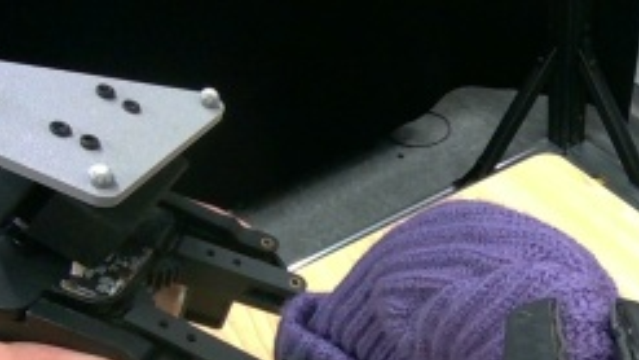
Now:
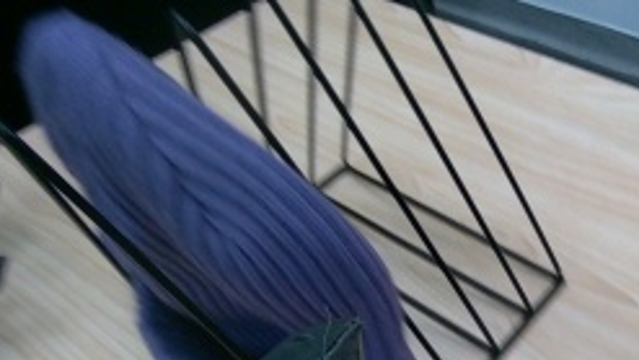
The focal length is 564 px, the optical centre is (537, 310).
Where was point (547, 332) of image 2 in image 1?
out of view
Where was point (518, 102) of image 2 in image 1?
out of view
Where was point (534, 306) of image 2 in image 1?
out of view
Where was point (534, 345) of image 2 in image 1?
out of view
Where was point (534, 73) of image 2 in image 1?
out of view
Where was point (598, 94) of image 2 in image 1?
out of view
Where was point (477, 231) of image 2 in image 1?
out of view
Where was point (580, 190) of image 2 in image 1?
out of view
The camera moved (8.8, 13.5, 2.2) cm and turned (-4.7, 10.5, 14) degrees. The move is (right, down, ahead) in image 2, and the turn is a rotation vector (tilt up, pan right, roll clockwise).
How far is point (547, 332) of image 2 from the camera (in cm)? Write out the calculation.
In image 1: out of view, so can't triangulate
Depth by eye ≈ 32.1 cm
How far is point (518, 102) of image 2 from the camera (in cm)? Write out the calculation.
In image 1: out of view, so can't triangulate
Depth by eye ≈ 44.5 cm
